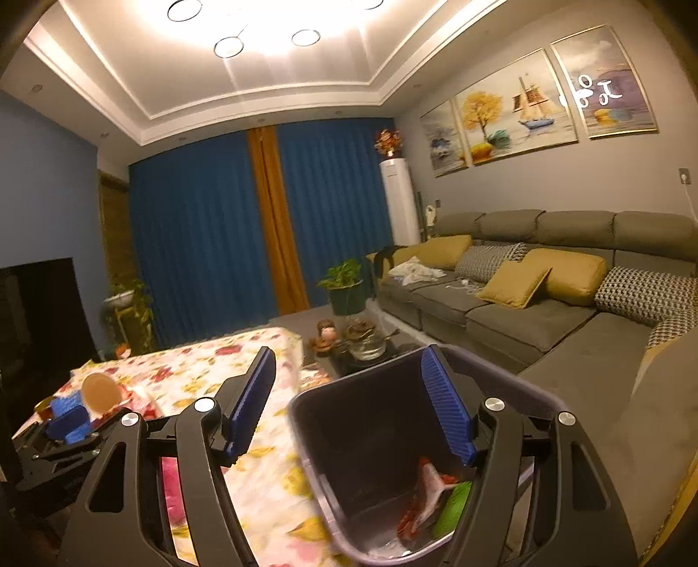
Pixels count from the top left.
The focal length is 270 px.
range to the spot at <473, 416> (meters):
0.07
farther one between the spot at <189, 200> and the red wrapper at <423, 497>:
spot at <189, 200>
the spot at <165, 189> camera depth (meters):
2.60
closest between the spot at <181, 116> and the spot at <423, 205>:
spot at <181, 116>
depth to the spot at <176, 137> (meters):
2.29
